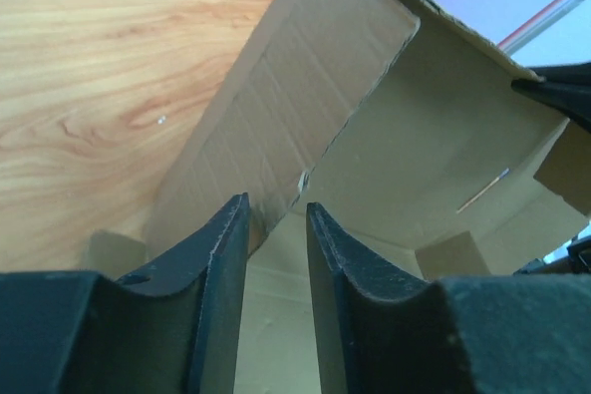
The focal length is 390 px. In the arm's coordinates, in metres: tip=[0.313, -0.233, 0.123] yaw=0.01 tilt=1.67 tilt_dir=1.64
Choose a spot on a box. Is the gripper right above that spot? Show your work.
Box: at (346, 52)
Going straight down, the gripper lands at: (276, 206)
Error right in the picture ≈ -0.008 m, after correcting for the viewing angle (in raw pixels, the point is right of the landing spot)
Error up in the picture ≈ 0.028 m
Picture right, in the arm's axes = (cos(yaw), sin(yaw)) = (cos(0.01), sin(0.01)) = (1.000, 0.010)
Picture up, in the arm's axes = (-sin(yaw), cos(yaw)) = (-0.010, 1.000)
Move = error right · picture right + error up · picture up = -0.008 · (1.000, 0.010) + 0.028 · (-0.010, 1.000) = (-0.008, 0.028) m
Goal = tip + move = (0.313, -0.233) + (-0.008, 0.028) = (0.305, -0.205) m
Distance to move = √((-0.008)² + 0.028²) = 0.029 m
Lined up (within 0.02 m)? 0.029 ≥ 0.02, so no
